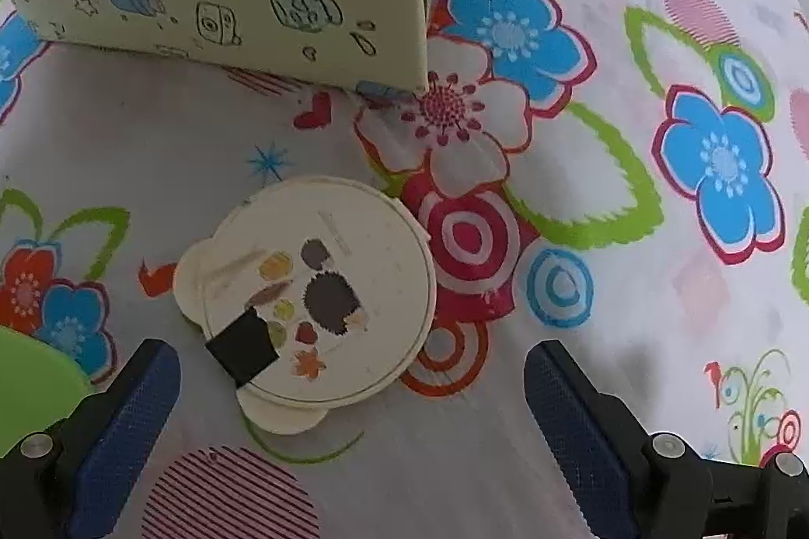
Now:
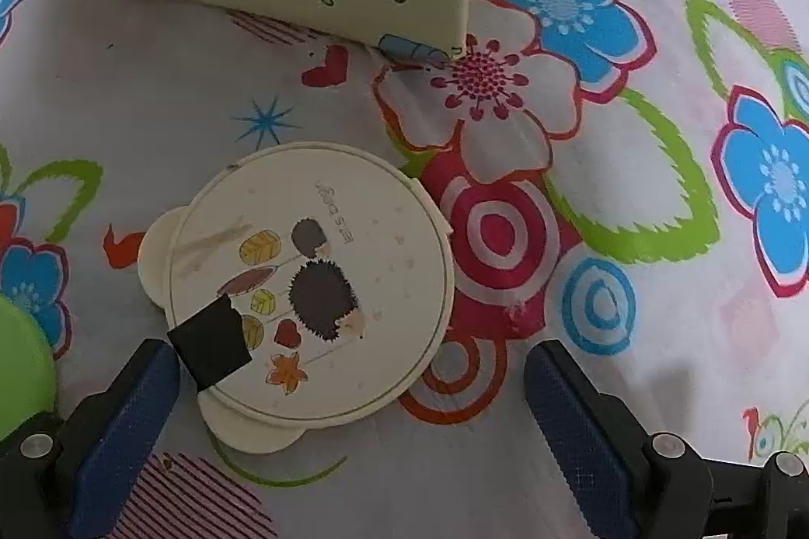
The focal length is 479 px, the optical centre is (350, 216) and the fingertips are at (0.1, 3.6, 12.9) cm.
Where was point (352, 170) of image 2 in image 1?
[345, 197]
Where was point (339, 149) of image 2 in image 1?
[332, 180]
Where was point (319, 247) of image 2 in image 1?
[324, 261]
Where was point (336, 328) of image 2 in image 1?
[345, 324]
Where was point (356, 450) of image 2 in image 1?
[370, 424]
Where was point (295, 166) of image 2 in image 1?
[299, 198]
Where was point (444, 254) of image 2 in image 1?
[425, 257]
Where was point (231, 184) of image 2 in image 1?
[246, 217]
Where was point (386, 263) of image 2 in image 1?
[380, 269]
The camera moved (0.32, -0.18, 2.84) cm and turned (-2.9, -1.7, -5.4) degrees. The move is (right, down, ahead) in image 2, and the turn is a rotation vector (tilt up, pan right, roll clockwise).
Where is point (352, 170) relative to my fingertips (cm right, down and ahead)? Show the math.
Same point in image 1: (345, 197)
Lens distortion: small
Without the rotation = (345, 197) rotated by (2.9, 1.7, 5.4) degrees = (362, 173)
Shift in x = 362 − 352 = 10 px
Pixels from centre = 362 − 350 = 12 px
Depth = (focal length × move right − pixels from centre × move ahead) / shift = (479 × 0.32 − 12 × 2.84) / 10 = (153.28 − 34.08) / 10 = 119.2 / 10 = 11.9 cm
Right of the camera = (x − centre x) × depth / focal length = (352 − 350) × 11.9 / 479 = 0.0 cm
Down from the camera = (y − centre y) × depth / focal length = (170 − 216) × 11.9 / 479 = -1.1 cm
From the fingertips = (right, down, depth) − fingertips = (0.0, -1.1, 11.9) − (0.1, 3.6, 12.9) = (-0.1, -4.7, -1.0) cm
Would closing now pinch that exact spot? no
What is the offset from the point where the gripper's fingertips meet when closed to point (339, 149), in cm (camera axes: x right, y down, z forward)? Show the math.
Same point in image 1: (332, 180)
Lens distortion: small
Without the rotation = (332, 180) rotated by (2.9, 1.7, 5.4) degrees = (351, 155)
Shift in x = 351 − 339 = 12 px
Pixels from centre = 351 − 350 = 1 px
Depth = (focal length × move right − pixels from centre × move ahead) / shift = (479 × 0.32 − 1 × 2.84) / 12 = (153.28 − 2.84) / 12 = 150.44 / 12 = 12.5 cm
Right of the camera = (x − centre x) × depth / focal length = (339 − 350) × 12.5 / 479 = -0.3 cm
Down from the camera = (y − centre y) × depth / focal length = (149 − 216) × 12.5 / 479 = -1.7 cm
From the fingertips = (right, down, depth) − fingertips = (-0.3, -1.7, 12.5) − (0.1, 3.6, 12.9) = (-0.4, -5.3, -0.4) cm
Would closing now pinch that exact spot? no
